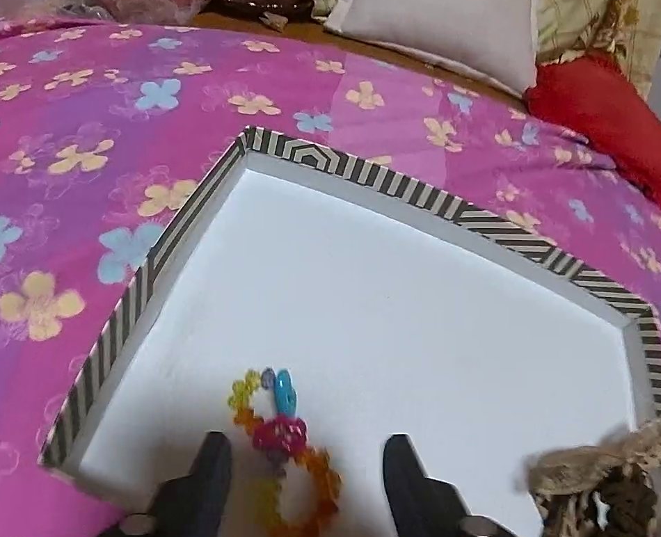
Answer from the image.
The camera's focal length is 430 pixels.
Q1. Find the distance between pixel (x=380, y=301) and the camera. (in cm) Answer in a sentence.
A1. The distance from the camera to pixel (x=380, y=301) is 24.0 centimeters.

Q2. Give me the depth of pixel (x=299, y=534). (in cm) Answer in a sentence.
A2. Pixel (x=299, y=534) appears at a camera distance of 15.0 centimeters.

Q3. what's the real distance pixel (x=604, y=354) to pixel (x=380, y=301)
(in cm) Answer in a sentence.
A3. Pixel (x=604, y=354) and pixel (x=380, y=301) sit about 18.6 centimeters from each other.

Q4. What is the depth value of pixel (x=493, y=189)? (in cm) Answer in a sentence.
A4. From where the picture was taken, pixel (x=493, y=189) is about 36.2 centimeters away.

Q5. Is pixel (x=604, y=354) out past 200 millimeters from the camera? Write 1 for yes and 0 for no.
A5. 1

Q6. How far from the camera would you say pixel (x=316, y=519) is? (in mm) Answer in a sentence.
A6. Pixel (x=316, y=519) has a depth from the camera of 155 millimeters.

